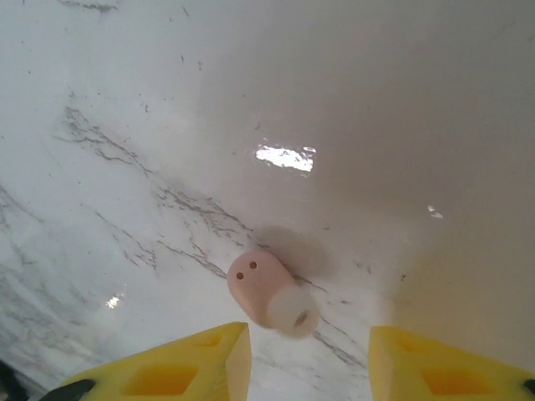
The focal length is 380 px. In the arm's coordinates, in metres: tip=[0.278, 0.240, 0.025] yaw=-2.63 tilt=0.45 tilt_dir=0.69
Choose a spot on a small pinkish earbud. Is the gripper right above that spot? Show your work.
Small pinkish earbud: at (264, 288)
Spot straight below the gripper: (330, 305)
Error right in the image ≈ -0.013 m
Error up in the image ≈ 0.012 m
Image right, in the arm's axes = (cos(yaw), sin(yaw)) = (cos(-2.63), sin(-2.63)) = (-0.872, -0.490)
Image up, in the arm's axes = (-sin(yaw), cos(yaw)) = (0.490, -0.872)
Move = error right × image right + error up × image up = -0.013 × (-0.872, -0.490) + 0.012 × (0.490, -0.872) = (0.017, -0.004) m
New position = tip + move = (0.278, 0.240) + (0.017, -0.004) = (0.295, 0.236) m
Length of the move = √(0.017² + (-0.004)²) = 0.017 m
Lined up (within 0.02 m)? 0.017 < 0.02, so yes
